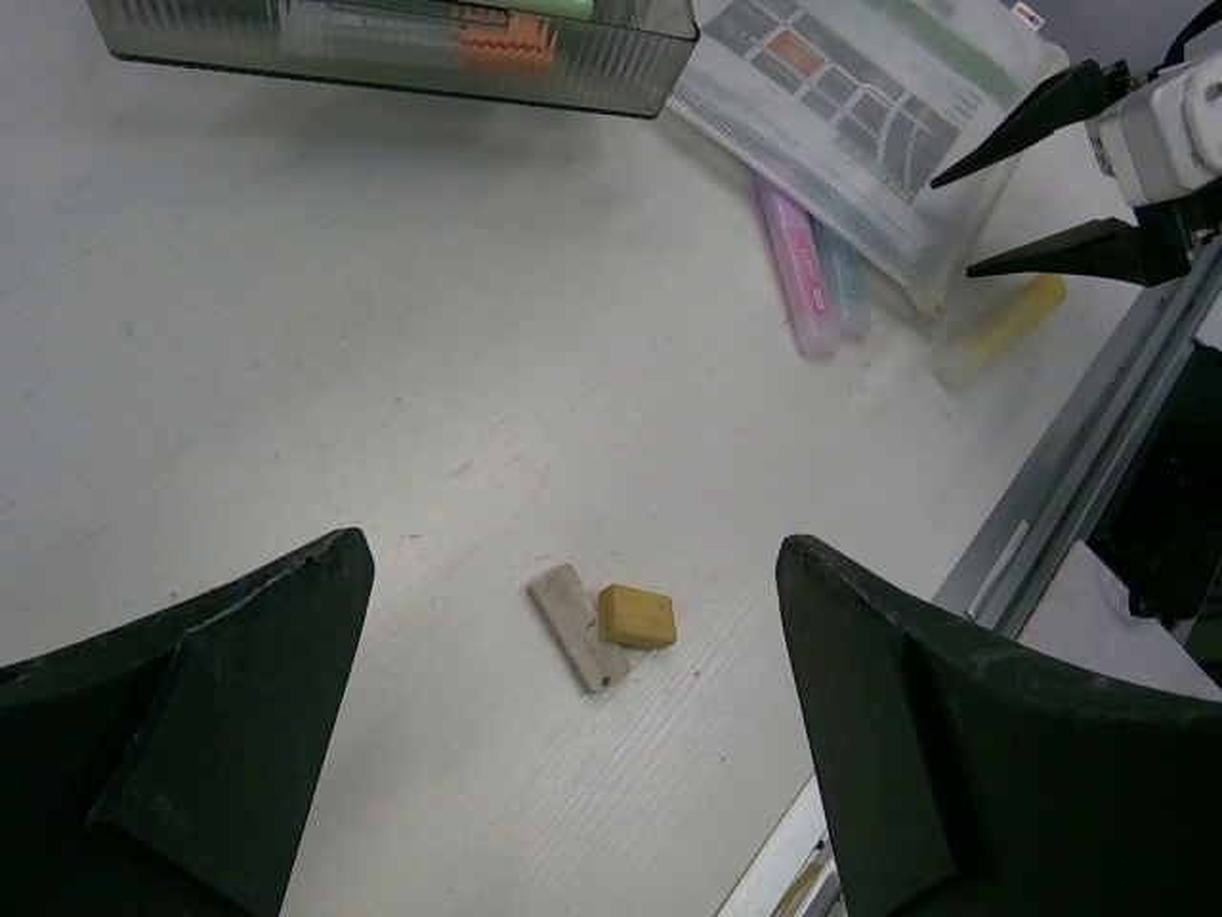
the pink highlighter at (816,329) / the small yellow block at (634,616) distance	19.4 cm
physical length of the small yellow block at (634,616)	3.4 cm
the small yellow block at (634,616) real width	2.3 cm
foreground pick, the small yellow block at (634,616) vs the pink highlighter at (816,329)	the small yellow block
